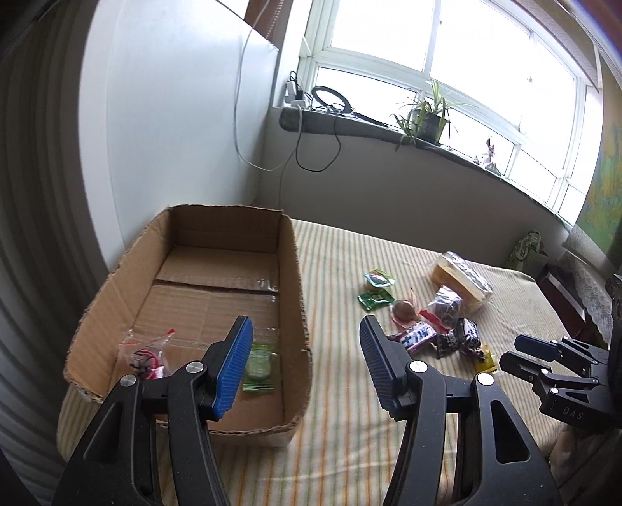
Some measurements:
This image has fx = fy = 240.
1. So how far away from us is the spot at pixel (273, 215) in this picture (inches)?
Approximately 12.0 in.
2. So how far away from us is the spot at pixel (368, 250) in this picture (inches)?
Approximately 15.3 in.
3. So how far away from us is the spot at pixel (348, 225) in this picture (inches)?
Approximately 32.4 in.
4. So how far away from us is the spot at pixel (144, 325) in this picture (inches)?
Approximately 7.6 in.
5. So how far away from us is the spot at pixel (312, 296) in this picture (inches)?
Approximately 11.1 in.
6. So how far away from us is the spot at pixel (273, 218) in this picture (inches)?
Approximately 12.1 in.
